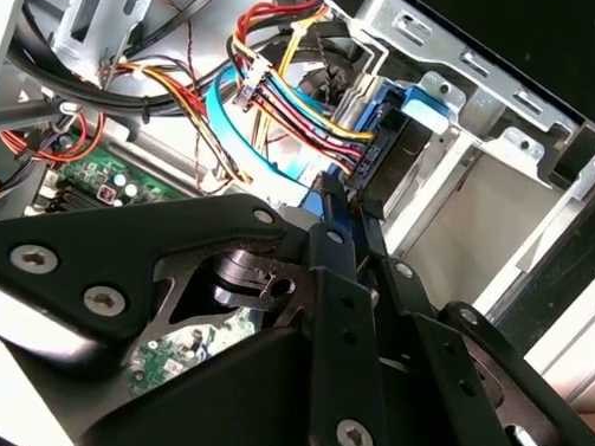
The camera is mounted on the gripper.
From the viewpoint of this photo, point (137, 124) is thirty-three centimetres away.
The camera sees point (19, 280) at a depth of seven centimetres.
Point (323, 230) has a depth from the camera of twelve centimetres.
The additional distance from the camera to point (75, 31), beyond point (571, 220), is ten centimetres.
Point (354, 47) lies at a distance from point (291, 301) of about twenty centimetres.
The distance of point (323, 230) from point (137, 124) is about twenty-five centimetres.
